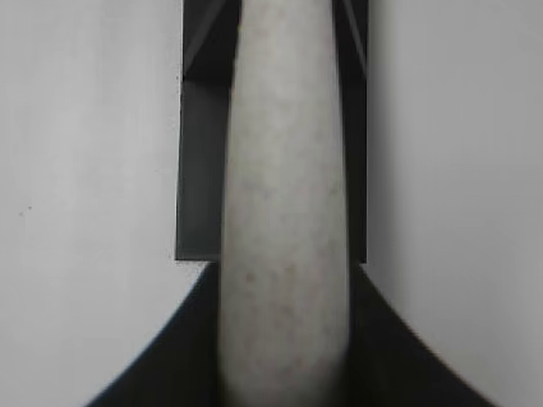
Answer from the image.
true distance point x=293, y=193 to the holder near x=201, y=195 - 0.17 m
depth of the holder near x=201, y=195 - 0.26 m
viewer distance to point x=371, y=351 - 0.09 m
point x=187, y=308-point x=189, y=226 closer to camera - point x=187, y=308
estimated depth of point x=464, y=292 - 0.26 m
point x=312, y=206 distance from viewpoint - 0.09 m
